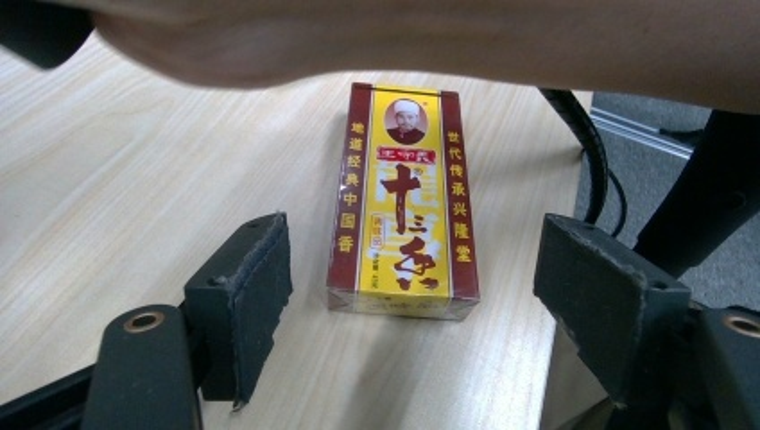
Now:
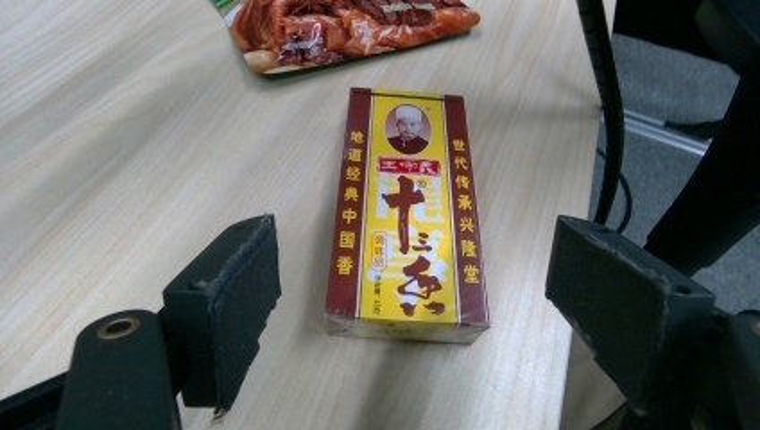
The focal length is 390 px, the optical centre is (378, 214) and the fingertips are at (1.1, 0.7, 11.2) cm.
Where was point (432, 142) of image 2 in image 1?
[429, 134]
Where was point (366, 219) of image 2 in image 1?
[366, 202]
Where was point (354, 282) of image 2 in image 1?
[353, 259]
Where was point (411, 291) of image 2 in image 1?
[407, 267]
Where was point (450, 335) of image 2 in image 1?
[443, 310]
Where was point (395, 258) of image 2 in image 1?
[393, 238]
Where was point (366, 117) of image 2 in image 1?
[366, 110]
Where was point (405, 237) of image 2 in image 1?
[402, 219]
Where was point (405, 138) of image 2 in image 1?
[403, 130]
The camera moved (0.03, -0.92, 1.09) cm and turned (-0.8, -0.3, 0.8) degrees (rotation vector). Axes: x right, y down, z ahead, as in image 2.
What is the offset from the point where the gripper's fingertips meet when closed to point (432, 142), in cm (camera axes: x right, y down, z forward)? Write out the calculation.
Match in image 1: (429, 134)
Lens distortion: small
Corrected for the turn = (429, 134) rotated by (0.8, 0.3, -0.8) degrees = (430, 128)
Shift in y = 128 - 142 = -14 px
Pixels from centre = 128 - 214 = -86 px
Depth = (focal length * move down - pixels from centre * move ahead) / shift = (390 * (-0.92) - (-86) * 1.09) / (-14) = (-358.8 - (-93.74)) / (-14) = -265.06 / (-14) = 18.9 cm
Right of the camera = (x - centre x) * depth / focal length = (432 - 378) * 18.9 / 390 = 2.6 cm
Down from the camera = (y - centre y) * depth / focal length = (142 - 214) * 18.9 / 390 = -3.5 cm
Offset = (right, down, depth) - fingertips = (2.6, -3.5, 18.9) - (1.1, 0.7, 11.2) = (1.5, -4.2, 7.7) cm
Between the fingers? no
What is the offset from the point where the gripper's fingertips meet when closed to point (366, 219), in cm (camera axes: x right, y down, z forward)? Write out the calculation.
Match in image 1: (366, 202)
Lens distortion: small
Corrected for the turn = (366, 202) rotated by (0.8, 0.3, -0.8) degrees = (368, 197)
Shift in y = 197 - 219 = -22 px
Pixels from centre = 197 - 214 = -17 px
Depth = (focal length * move down - pixels from centre * move ahead) / shift = (390 * (-0.92) - (-17) * 1.09) / (-22) = (-358.8 - (-18.53)) / (-22) = -340.27 / (-22) = 15.5 cm
Right of the camera = (x - centre x) * depth / focal length = (366 - 378) * 15.5 / 390 = -0.5 cm
Down from the camera = (y - centre y) * depth / focal length = (219 - 214) * 15.5 / 390 = 0.2 cm
Offset = (right, down, depth) - fingertips = (-0.5, 0.2, 15.5) - (1.1, 0.7, 11.2) = (-1.6, -0.5, 4.3) cm
Between the fingers? no
